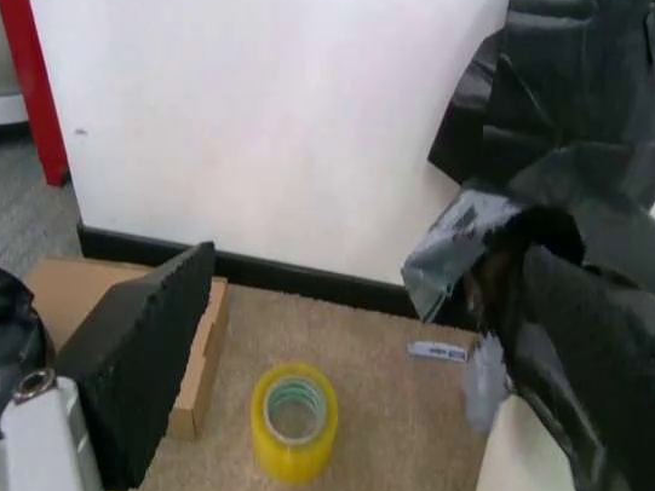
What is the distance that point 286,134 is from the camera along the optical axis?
0.586 meters

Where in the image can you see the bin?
[532,473]

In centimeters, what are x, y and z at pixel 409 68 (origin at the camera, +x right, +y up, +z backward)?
(11.3, 18.0, -52.8)

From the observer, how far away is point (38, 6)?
53.4 centimetres

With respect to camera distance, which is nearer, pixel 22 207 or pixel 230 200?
pixel 230 200

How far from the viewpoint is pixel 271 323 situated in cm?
66.7

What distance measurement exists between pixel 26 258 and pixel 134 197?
0.233 m

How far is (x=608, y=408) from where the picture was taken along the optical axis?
88mm

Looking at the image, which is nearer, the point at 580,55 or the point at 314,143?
the point at 580,55

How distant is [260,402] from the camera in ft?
1.755

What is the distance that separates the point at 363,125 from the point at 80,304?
0.460 m

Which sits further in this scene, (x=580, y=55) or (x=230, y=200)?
(x=230, y=200)

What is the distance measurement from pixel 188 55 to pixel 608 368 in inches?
22.47

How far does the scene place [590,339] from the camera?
9.5 cm

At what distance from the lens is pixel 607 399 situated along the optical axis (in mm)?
88

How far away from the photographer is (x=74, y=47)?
55.5 cm

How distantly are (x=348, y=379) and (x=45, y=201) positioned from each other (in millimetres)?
677

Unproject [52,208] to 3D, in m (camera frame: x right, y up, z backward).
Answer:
(-0.553, 0.056, -0.790)

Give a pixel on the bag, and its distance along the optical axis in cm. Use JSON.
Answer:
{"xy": [604, 351], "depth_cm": 8.9}
